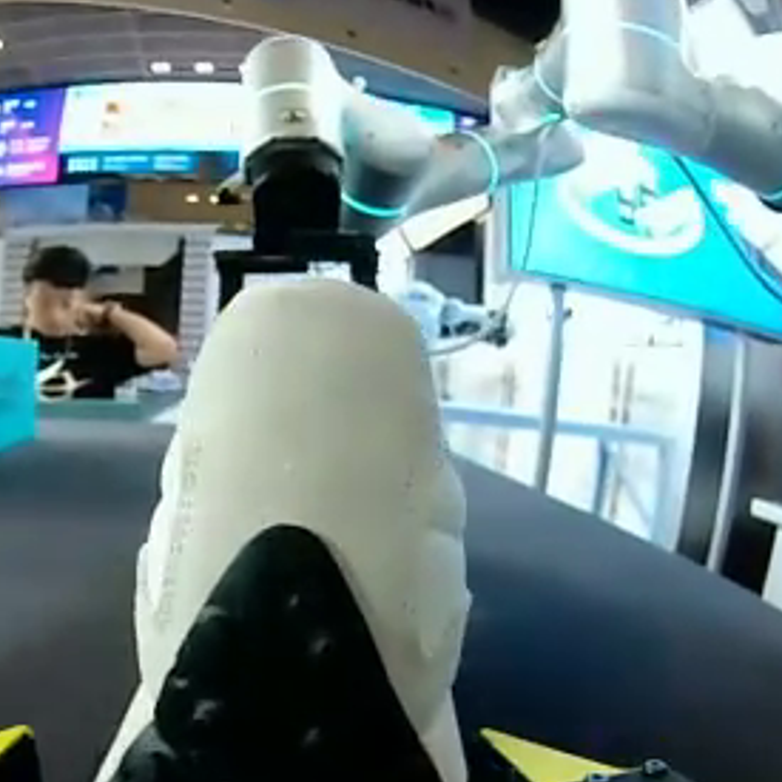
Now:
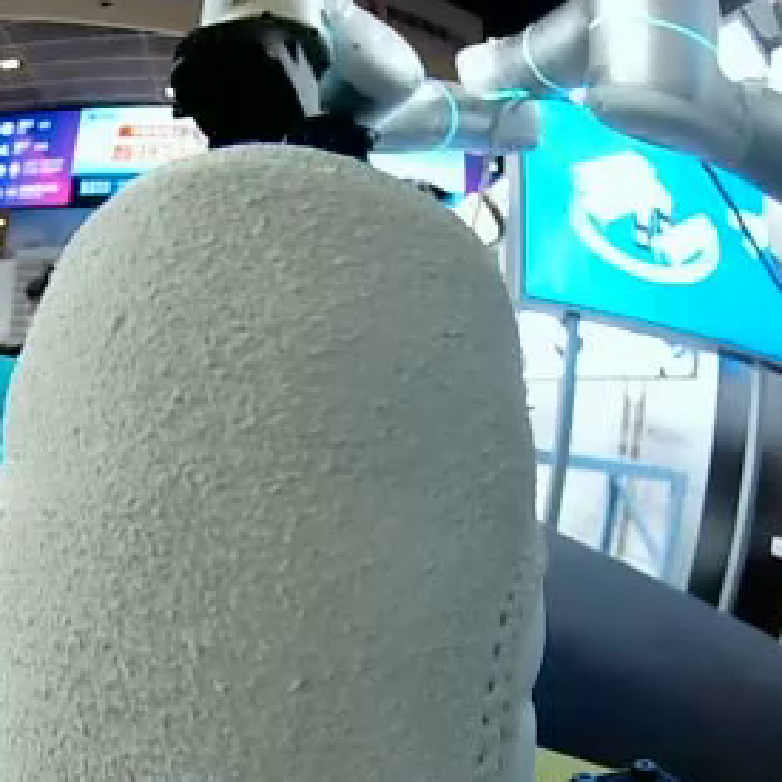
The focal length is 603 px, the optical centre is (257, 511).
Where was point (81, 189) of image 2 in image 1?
[68, 166]
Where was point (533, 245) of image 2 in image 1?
[519, 219]
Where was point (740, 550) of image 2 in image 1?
[727, 512]
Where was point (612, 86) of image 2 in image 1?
[588, 87]
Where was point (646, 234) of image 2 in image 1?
[631, 208]
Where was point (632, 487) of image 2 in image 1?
[623, 452]
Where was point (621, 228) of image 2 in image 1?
[605, 203]
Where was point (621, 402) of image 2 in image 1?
[611, 369]
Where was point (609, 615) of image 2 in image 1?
[581, 559]
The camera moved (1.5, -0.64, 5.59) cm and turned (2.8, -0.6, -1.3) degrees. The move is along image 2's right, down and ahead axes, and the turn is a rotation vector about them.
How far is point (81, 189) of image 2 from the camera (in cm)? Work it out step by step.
Same point in image 1: (68, 166)
Lens distortion: too large to triangulate
Depth ≈ 643.0 cm
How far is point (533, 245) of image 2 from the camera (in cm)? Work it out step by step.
Same point in image 1: (519, 219)
Lens distortion: too large to triangulate
Depth ≈ 134.5 cm
